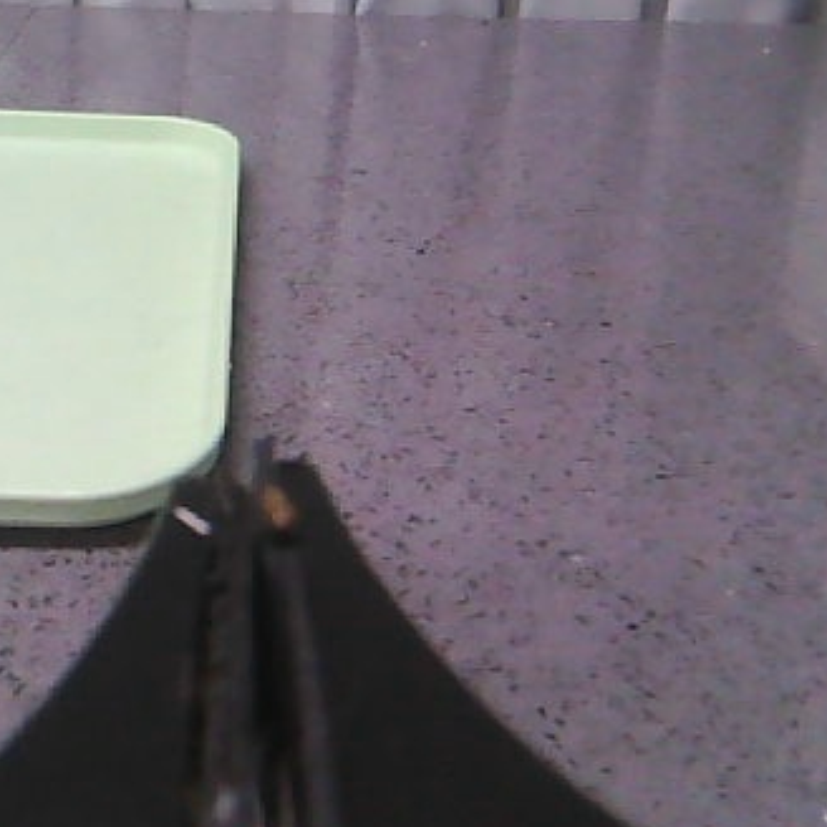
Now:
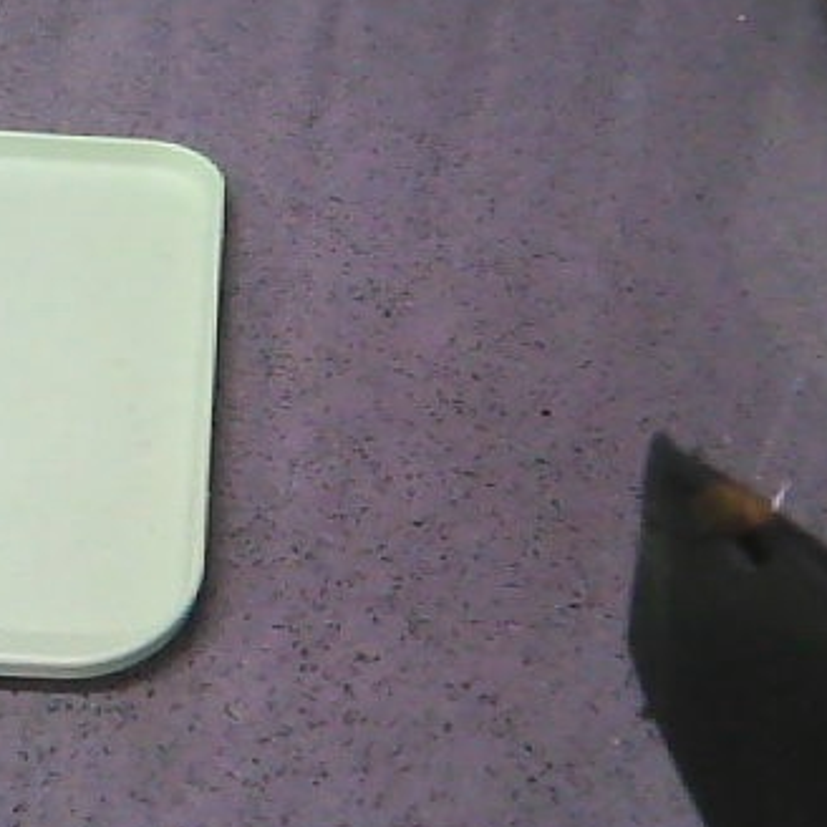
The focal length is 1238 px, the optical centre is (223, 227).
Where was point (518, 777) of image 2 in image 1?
[615, 624]
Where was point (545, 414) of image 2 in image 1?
[605, 325]
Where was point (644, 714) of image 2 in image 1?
[760, 569]
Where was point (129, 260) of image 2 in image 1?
[140, 212]
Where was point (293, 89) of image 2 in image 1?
[310, 99]
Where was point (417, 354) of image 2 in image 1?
[457, 281]
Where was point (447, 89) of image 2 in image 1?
[469, 99]
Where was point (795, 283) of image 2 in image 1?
out of view
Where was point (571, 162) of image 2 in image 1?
[606, 146]
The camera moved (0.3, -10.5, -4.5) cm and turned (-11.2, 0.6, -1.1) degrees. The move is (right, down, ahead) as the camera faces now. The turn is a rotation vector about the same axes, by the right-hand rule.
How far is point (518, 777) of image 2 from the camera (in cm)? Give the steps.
In image 1: (615, 624)
Lens distortion: small
With the camera's turn undone = (615, 624) rotated by (11.2, -0.6, 1.1) degrees = (580, 376)
Shift in y = 376 − 777 = -401 px
Pixels from centre = 376 − 227 = 149 px
Depth = (focal length × move down − pixels from centre × move ahead) ÷ shift = (1238 × (-10.5) − 149 × (-4.5)) ÷ (-401) = (-12999 − (-670.5)) ÷ (-401) = -12328.5 ÷ (-401) = 30.7 cm
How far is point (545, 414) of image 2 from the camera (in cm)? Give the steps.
In image 1: (605, 325)
Lens distortion: small
With the camera's turn undone = (605, 325) rotated by (11.2, -0.6, 1.1) degrees = (592, 89)
Shift in y = 89 − 414 = -325 px
Pixels from centre = 89 − 227 = -138 px
Depth = (focal length × move down − pixels from centre × move ahead) ÷ shift = (1238 × (-10.5) − (-138) × (-4.5)) ÷ (-325) = (-12999 − 621) ÷ (-325) = -13620 ÷ (-325) = 41.9 cm
